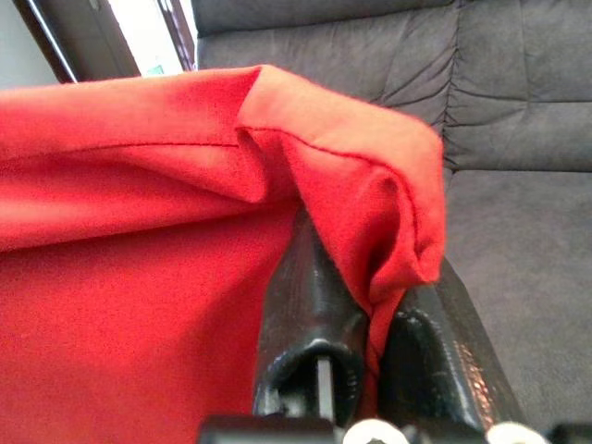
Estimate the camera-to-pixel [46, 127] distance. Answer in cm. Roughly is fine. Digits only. 7
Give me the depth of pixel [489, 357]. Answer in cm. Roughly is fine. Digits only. 6
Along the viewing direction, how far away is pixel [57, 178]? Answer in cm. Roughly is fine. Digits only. 8
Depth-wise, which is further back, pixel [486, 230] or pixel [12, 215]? pixel [486, 230]
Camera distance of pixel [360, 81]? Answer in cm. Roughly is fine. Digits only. 84
